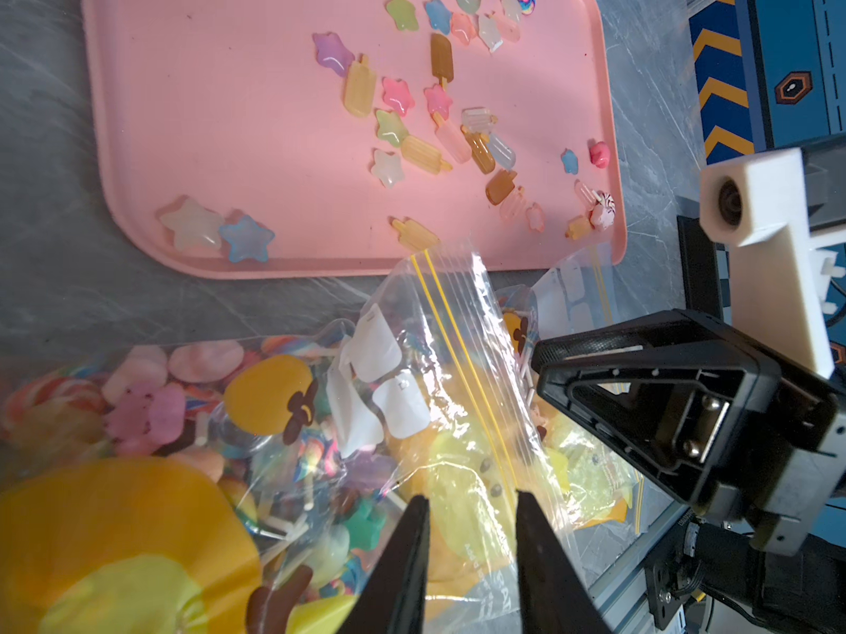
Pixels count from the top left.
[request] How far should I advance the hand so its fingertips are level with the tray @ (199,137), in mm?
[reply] Roughly 109 mm
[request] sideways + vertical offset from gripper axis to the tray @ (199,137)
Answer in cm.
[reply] Left 12.1 cm, then up 8.2 cm
